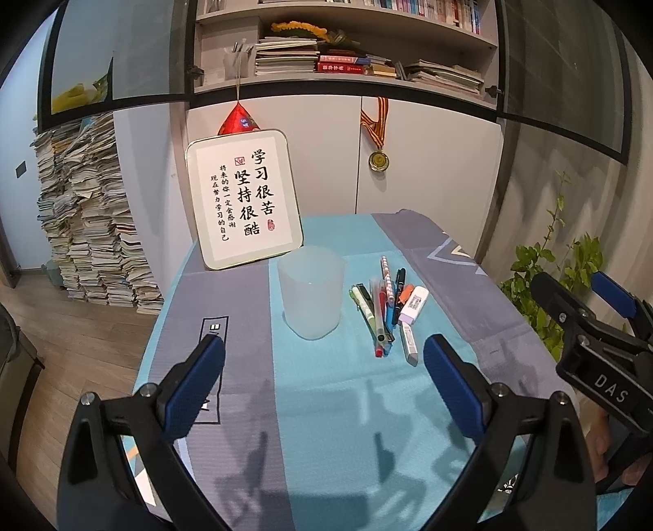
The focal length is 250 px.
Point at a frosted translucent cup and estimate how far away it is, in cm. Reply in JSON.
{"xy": [312, 292], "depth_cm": 25.9}
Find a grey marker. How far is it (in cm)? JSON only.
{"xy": [408, 345], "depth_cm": 28.0}
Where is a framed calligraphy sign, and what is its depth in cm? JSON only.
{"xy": [245, 204], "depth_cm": 41.9}
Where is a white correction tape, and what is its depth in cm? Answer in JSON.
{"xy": [414, 304], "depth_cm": 33.7}
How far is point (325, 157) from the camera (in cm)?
68.3
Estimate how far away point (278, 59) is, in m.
0.54
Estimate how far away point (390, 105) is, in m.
0.60
